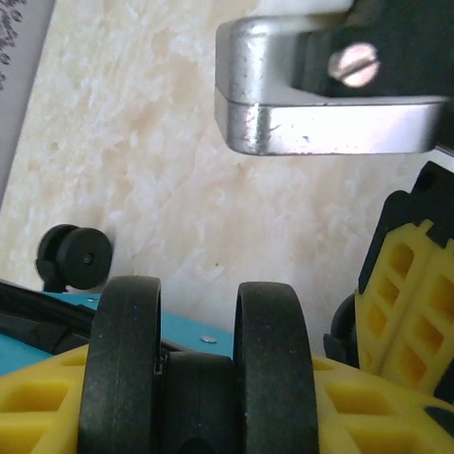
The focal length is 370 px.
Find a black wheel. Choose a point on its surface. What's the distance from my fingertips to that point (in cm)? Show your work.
Where the fingertips would meet: at (195, 365), depth ≈ 9.4 cm
Black wheel: at (272, 358), depth ≈ 6.7 cm
Ahead = object depth − fingertip depth = 6.7 − 9.4 = -2.7 cm
Right of the fingertips ≈ 1.4 cm
Down from the fingertips ≈ -1.1 cm
Distance = √(ahead² + right² + down²) = √((-2.7)² + 1.4² + (-1.1)²) = 3.2 cm
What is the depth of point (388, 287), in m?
0.12
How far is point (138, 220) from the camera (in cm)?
35.6
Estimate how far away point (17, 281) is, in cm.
44.4
